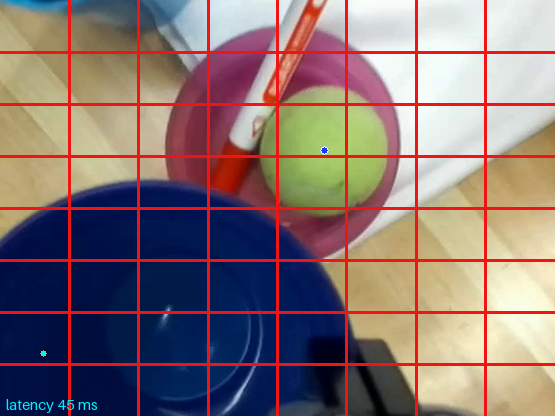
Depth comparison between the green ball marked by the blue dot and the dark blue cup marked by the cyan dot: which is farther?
green ball

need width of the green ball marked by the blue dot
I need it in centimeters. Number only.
6.3

